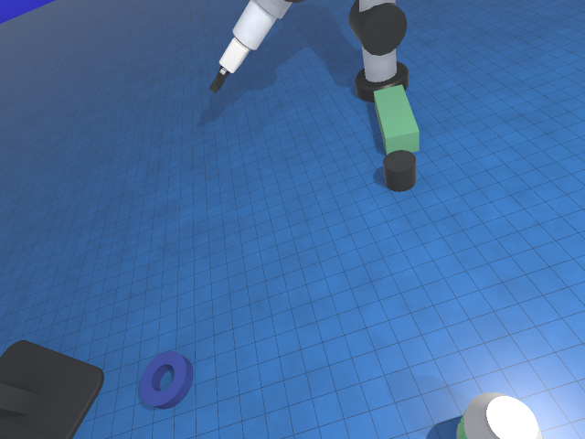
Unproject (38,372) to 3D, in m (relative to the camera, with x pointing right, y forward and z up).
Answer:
(-0.375, 0.495, -0.226)

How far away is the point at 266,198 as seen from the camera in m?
0.609

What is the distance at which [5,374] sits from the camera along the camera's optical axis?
51.1 centimetres

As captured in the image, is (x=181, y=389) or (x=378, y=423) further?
(x=181, y=389)

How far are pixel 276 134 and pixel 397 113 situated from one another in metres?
0.258

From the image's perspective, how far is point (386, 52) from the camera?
0.625m

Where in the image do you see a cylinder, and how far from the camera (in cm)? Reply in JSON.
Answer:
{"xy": [399, 170], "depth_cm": 50.1}

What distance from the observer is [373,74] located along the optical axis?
676 millimetres

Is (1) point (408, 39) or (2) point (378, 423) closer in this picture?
(2) point (378, 423)

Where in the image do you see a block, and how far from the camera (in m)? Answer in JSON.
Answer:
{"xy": [396, 120], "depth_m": 0.582}

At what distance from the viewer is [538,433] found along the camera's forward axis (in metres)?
0.245

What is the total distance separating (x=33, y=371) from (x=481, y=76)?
0.926m

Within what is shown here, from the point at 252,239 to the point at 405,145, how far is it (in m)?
0.303

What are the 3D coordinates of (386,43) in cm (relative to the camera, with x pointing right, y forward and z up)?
(17.1, 61.3, 32.2)

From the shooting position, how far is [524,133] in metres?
0.539

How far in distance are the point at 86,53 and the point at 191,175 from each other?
1.341 metres

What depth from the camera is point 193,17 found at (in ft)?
4.809

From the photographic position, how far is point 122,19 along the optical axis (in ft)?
5.957
